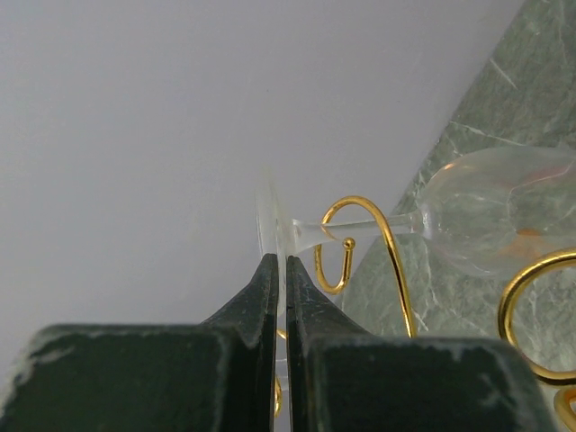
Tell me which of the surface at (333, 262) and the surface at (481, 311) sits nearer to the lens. surface at (481, 311)
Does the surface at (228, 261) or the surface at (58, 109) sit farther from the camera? surface at (228, 261)
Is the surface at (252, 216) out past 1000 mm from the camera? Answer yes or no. No.
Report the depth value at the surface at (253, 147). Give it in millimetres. 438
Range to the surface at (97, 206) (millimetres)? 414
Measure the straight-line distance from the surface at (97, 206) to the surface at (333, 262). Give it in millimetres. 386
